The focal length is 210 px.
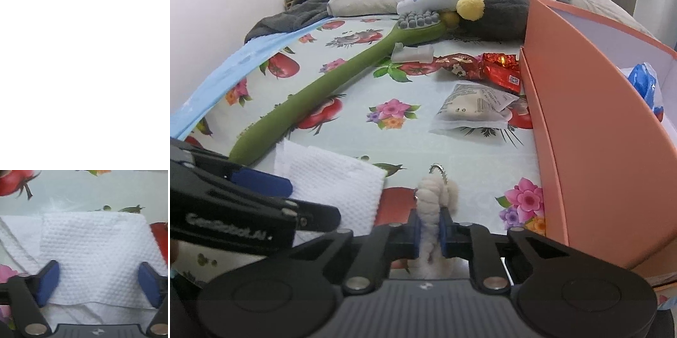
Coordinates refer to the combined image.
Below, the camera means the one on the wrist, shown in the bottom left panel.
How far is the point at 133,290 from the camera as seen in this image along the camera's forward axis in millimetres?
161

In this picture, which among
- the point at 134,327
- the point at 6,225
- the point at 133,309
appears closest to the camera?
the point at 134,327

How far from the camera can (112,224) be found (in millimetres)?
179

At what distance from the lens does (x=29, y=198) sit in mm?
195

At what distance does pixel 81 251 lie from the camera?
0.17 metres

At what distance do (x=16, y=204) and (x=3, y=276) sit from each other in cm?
7.0

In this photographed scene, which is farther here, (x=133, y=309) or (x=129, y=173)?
(x=129, y=173)

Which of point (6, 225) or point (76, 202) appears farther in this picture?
point (76, 202)

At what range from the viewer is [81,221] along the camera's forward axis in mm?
176

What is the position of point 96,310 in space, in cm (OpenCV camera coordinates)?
(0.9, 4.3, 15.6)

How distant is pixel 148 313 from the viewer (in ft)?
0.53

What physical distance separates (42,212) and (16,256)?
4.8 cm

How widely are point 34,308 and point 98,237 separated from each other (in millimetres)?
108

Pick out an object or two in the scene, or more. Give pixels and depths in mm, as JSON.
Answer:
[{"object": "white paper towel", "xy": [97, 243], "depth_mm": 175}]

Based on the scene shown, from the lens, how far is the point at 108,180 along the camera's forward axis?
217 millimetres

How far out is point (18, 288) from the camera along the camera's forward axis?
3.70 inches

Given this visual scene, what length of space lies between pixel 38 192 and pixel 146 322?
6.03 inches

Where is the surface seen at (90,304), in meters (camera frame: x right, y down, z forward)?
(0.004, 0.038, 0.157)
